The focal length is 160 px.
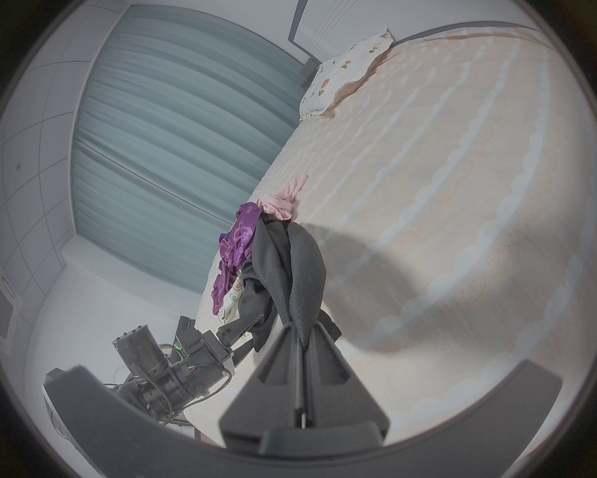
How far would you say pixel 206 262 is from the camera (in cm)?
207.7

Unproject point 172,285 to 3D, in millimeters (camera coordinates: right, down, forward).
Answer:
(-2069, 767, 2195)

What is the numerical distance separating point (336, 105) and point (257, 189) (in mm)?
799

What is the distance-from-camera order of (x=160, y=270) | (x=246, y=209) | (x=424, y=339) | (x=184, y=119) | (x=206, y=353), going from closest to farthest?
(x=424, y=339)
(x=206, y=353)
(x=246, y=209)
(x=184, y=119)
(x=160, y=270)

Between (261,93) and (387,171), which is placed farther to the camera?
(261,93)

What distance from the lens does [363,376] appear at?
0.112m

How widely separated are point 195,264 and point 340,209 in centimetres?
242.9

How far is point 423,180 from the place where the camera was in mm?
146

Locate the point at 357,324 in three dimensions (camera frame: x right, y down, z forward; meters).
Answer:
(0.061, 0.086, 0.146)

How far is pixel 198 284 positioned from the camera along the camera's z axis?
7.665 feet

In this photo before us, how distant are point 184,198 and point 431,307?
6.447ft

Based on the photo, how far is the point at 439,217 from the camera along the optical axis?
0.391ft

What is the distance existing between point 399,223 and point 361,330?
117 millimetres

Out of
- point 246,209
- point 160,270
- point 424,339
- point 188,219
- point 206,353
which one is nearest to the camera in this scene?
point 424,339

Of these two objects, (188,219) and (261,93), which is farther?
(188,219)

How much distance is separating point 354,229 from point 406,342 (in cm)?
14.4

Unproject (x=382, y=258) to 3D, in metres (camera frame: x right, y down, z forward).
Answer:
(0.089, 0.020, 0.156)

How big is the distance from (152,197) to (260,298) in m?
1.992

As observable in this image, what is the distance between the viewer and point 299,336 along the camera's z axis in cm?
7.5

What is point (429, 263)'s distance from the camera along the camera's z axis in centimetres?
11.4

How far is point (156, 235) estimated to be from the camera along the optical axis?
167.5 centimetres

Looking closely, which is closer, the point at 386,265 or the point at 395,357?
the point at 395,357

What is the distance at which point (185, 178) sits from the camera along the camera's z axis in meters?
1.358
